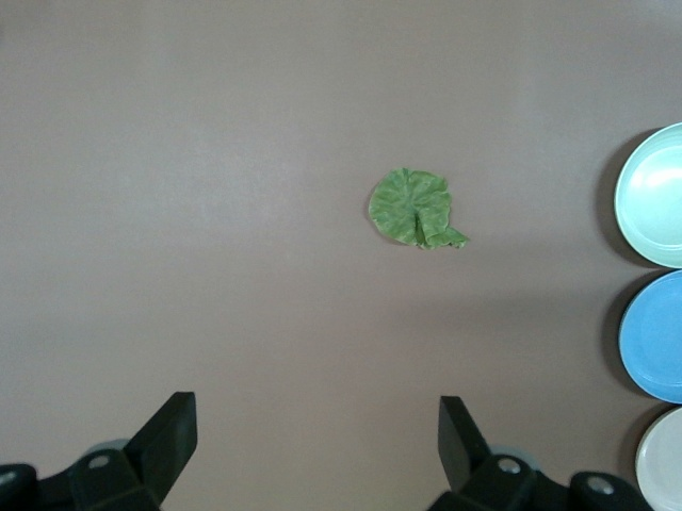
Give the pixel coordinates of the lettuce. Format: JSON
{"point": [412, 209]}
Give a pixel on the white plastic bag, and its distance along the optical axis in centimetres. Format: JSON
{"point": null, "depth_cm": null}
